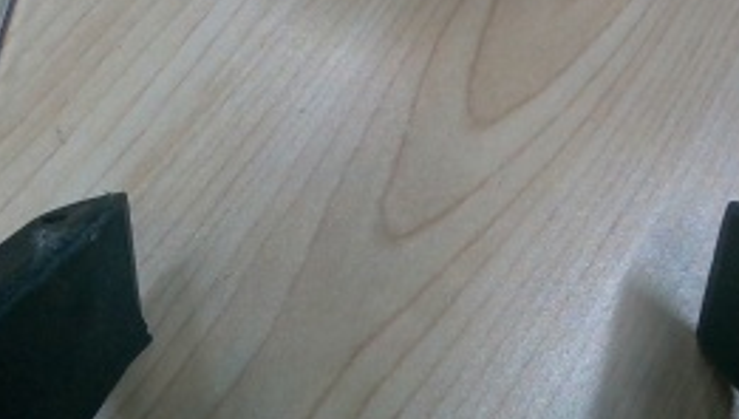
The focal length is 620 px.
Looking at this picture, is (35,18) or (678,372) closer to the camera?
(678,372)

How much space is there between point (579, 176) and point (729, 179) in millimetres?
27

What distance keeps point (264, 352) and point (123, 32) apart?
0.071 meters

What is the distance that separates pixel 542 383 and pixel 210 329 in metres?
0.052

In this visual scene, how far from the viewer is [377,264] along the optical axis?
0.102 m

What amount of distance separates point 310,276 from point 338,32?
0.167 ft

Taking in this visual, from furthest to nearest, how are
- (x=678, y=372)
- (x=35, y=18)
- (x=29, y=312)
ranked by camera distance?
(x=35, y=18) > (x=678, y=372) > (x=29, y=312)

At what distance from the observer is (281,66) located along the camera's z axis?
0.118 metres

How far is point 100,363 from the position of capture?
77 millimetres

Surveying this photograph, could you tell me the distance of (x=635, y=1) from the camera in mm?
127

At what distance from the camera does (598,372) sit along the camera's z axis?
3.73 inches

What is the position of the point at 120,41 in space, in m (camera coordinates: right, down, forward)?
(-0.049, -0.033, 0.120)

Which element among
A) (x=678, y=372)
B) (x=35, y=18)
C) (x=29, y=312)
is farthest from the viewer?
(x=35, y=18)

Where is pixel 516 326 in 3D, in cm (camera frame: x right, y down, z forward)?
(2.3, 1.9, 9.8)

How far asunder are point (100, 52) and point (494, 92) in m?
0.077

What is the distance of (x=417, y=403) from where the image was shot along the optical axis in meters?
0.092

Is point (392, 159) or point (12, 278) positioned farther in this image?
point (392, 159)

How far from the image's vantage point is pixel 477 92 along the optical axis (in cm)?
11.7

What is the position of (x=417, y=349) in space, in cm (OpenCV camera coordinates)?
(0.7, 2.2, 9.6)

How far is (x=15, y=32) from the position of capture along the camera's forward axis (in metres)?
0.121

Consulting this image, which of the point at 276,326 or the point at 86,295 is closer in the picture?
the point at 86,295

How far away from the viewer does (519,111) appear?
11.5cm

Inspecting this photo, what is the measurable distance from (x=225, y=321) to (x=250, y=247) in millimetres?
13
